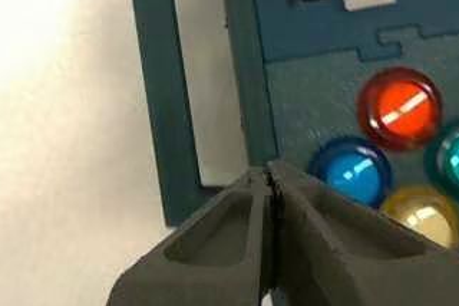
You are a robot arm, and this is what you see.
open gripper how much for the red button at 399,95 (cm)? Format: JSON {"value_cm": 3.1}
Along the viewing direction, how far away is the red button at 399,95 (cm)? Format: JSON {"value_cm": 23.5}
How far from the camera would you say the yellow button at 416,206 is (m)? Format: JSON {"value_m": 0.235}
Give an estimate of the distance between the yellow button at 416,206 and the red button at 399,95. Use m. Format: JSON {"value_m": 0.042}
